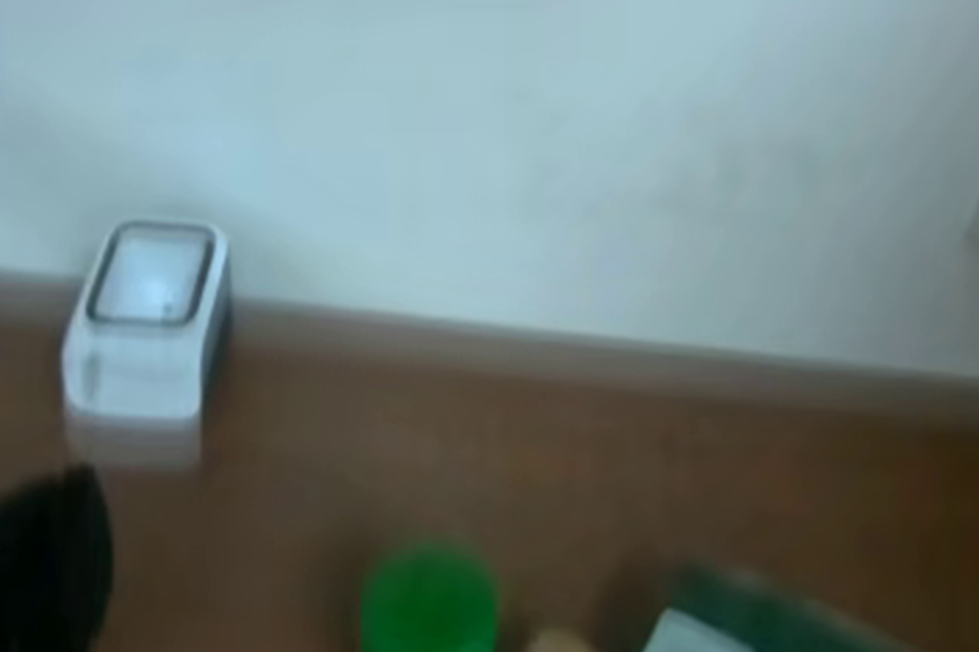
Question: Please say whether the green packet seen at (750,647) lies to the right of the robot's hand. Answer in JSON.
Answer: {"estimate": true}

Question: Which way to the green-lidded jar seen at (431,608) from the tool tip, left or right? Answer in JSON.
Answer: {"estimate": "left"}

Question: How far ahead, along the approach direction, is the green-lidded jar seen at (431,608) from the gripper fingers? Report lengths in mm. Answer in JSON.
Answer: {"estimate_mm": 236}

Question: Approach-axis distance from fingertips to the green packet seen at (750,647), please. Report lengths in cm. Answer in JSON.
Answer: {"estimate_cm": 24.5}

